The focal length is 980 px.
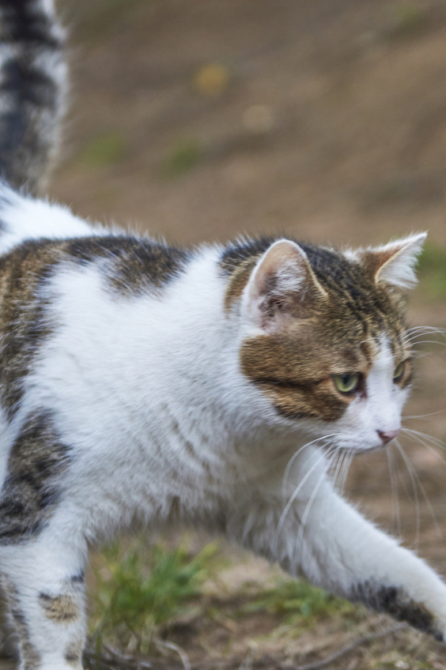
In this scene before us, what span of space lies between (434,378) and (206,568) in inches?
69.2

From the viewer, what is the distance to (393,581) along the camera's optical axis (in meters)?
2.49

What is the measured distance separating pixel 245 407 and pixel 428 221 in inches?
166

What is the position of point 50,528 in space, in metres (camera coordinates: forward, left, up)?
(2.26, 0.40, -0.45)

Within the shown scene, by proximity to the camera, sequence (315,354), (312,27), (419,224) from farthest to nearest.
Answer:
(312,27) > (419,224) > (315,354)

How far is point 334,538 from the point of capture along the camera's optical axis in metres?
2.53

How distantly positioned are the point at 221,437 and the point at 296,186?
17.1 feet

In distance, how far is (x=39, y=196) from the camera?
11.0ft

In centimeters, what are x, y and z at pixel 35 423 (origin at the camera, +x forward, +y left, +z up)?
(231, 44, -21)

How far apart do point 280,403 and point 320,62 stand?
23.2 ft

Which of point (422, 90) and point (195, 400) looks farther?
point (422, 90)

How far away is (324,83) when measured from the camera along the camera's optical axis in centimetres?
842

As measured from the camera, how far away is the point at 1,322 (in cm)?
253

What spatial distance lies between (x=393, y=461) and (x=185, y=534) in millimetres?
1023

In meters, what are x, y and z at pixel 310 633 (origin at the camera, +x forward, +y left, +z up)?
(3.08, -0.27, -0.94)

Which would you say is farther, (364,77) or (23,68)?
(364,77)

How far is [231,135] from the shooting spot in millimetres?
8346

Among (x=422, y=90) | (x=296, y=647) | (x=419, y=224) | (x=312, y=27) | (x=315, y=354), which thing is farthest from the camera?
(x=312, y=27)

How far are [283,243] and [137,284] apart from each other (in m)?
0.49

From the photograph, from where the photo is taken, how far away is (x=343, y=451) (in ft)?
7.69

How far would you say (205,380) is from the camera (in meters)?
2.33

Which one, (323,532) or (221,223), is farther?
(221,223)

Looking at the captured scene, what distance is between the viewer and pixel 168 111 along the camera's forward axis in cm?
909
